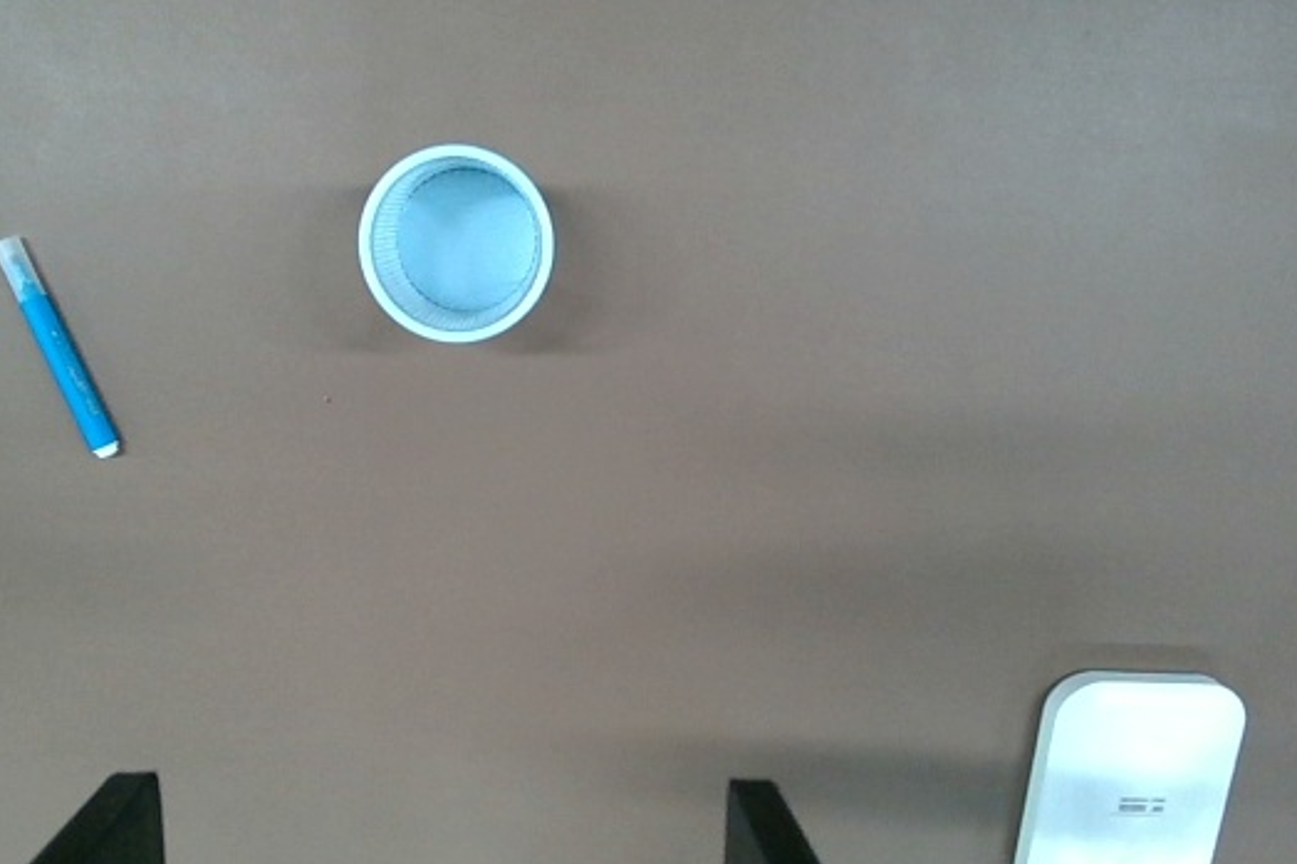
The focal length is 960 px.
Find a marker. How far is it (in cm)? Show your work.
Pixel: (53, 337)
Endpoints: (3, 237), (111, 454)
Span in the image = sqrt((111 - 3)**2 + (454 - 237)**2) = 242 px
Physical span ~ 13.5 cm
Depth = focal length * physical span / span in the image = 960 * 13.5 / 242 = 53.6 cm
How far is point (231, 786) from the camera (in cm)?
62.0
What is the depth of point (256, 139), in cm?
52.4
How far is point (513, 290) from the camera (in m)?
0.532
